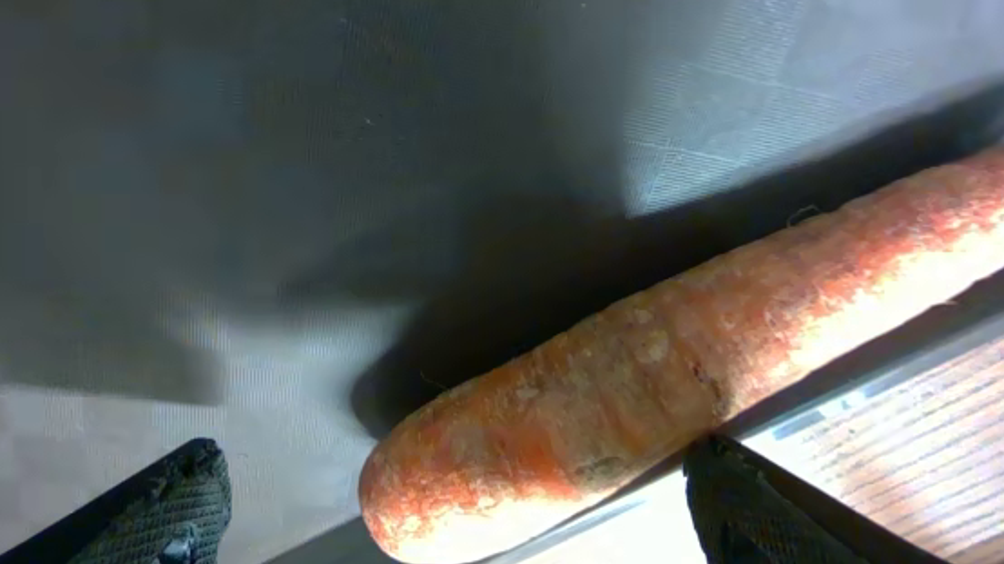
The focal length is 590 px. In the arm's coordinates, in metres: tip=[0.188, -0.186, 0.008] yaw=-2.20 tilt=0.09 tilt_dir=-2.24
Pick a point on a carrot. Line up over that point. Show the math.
Carrot: at (666, 394)
Going straight down, the gripper lands at: (448, 468)
Offset right in the picture ≈ 0.031 m
Offset up in the picture ≈ 0.017 m
Picture right, in the arm's axes = (cos(yaw), sin(yaw)) = (cos(-2.20), sin(-2.20)) = (-0.589, -0.808)
Picture up, in the arm's axes = (-sin(yaw), cos(yaw)) = (0.808, -0.589)
Move = offset right × picture right + offset up × picture up = 0.031 × (-0.589, -0.808) + 0.017 × (0.808, -0.589) = (-0.005, -0.035) m
Target = tip + move = (0.188, -0.186) + (-0.005, -0.035) = (0.183, -0.221) m
Length of the move = √((-0.005)² + (-0.035)²) = 0.035 m
Lined up already (within 0.02 m)? 0.035 ≥ 0.02, so no
